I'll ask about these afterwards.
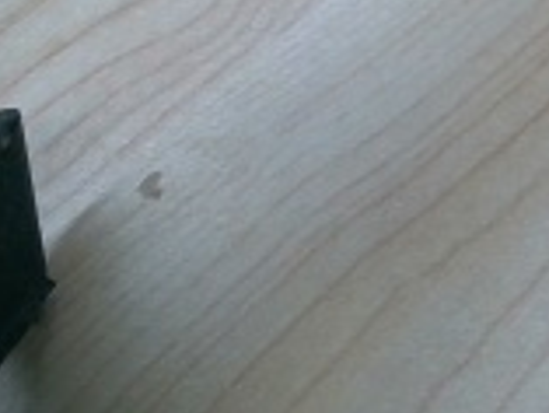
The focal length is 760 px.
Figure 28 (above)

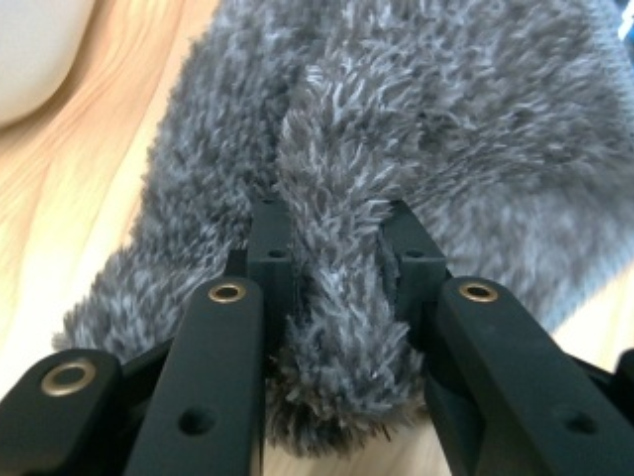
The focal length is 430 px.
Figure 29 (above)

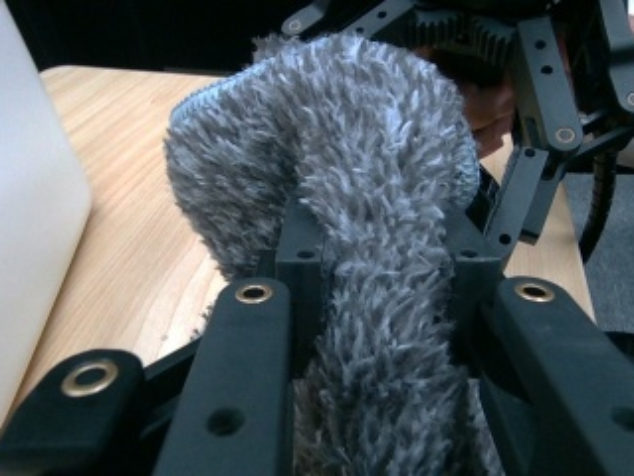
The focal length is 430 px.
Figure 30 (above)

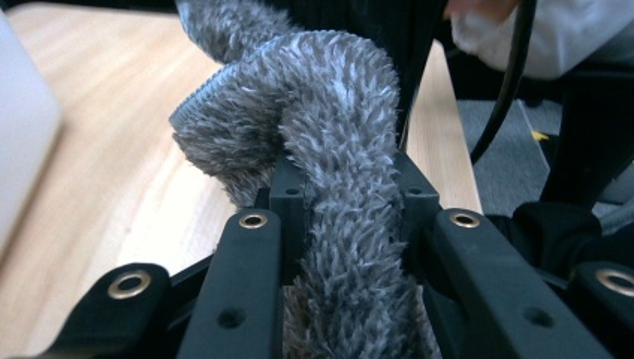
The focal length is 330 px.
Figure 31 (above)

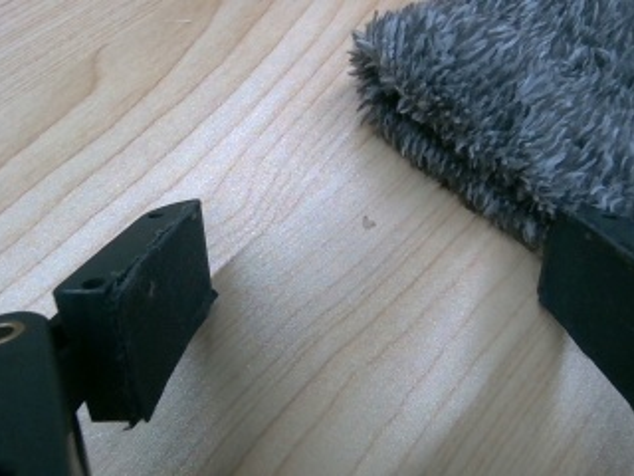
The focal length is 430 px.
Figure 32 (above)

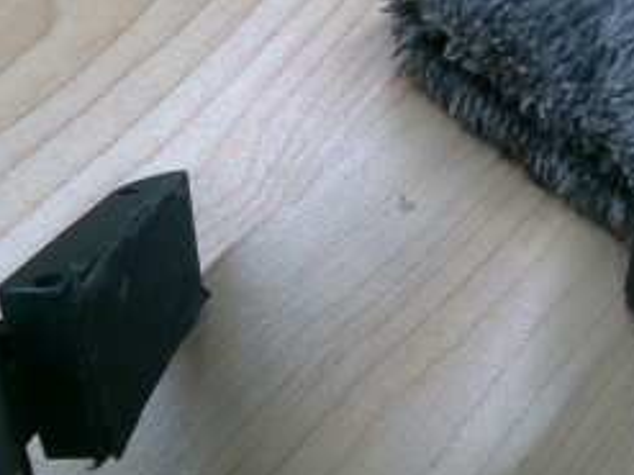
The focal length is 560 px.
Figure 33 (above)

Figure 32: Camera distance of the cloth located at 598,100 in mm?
91
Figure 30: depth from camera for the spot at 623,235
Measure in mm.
1262
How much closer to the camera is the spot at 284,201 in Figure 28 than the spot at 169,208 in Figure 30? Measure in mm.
229
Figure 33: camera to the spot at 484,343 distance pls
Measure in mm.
99
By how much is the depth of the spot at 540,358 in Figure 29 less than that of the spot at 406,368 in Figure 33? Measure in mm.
38
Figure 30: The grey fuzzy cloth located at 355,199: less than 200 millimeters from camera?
Yes
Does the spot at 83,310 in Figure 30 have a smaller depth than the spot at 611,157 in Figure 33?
No
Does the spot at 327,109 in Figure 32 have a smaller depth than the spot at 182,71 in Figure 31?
Yes
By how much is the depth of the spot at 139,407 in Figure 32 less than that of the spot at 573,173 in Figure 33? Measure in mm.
24
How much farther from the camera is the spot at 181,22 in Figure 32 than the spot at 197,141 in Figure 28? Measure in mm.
35
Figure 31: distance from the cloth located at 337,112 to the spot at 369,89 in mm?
12
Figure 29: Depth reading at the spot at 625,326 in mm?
116
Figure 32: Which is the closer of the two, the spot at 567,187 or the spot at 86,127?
spot at 567,187
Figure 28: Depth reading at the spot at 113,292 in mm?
102
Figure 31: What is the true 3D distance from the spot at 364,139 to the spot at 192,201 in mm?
175
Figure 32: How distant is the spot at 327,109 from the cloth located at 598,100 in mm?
70
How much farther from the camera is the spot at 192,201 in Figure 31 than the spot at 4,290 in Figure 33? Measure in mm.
163
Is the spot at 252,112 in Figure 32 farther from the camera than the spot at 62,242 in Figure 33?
Yes
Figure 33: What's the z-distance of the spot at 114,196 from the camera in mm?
89
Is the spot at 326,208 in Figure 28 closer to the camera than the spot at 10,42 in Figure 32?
Yes
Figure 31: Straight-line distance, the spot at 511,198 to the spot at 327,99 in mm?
1274
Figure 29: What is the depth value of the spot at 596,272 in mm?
106
